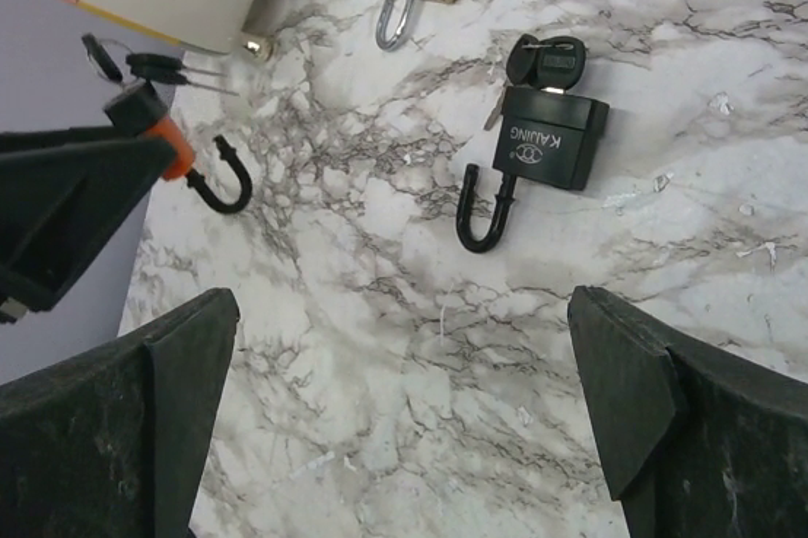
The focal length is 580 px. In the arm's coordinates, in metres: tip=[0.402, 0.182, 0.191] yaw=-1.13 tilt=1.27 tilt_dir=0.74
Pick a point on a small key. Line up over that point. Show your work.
Small key: at (560, 57)
Spot straight below the gripper: (662, 332)
Error right in the image ≈ -0.025 m
Error up in the image ≈ 0.146 m
Image right, in the arm's axes = (cos(yaw), sin(yaw)) = (cos(-1.13), sin(-1.13)) = (0.427, -0.904)
Image up, in the arm's axes = (-sin(yaw), cos(yaw)) = (0.904, 0.427)
Move = error right * image right + error up * image up = -0.025 * (0.427, -0.904) + 0.146 * (0.904, 0.427) = (0.121, 0.085) m
Target = tip + move = (0.402, 0.182) + (0.121, 0.085) = (0.523, 0.267) m
Distance to move = sqrt(0.121^2 + 0.085^2) = 0.148 m
Lined up already (within 0.02 m)? 0.148 >= 0.02, so no
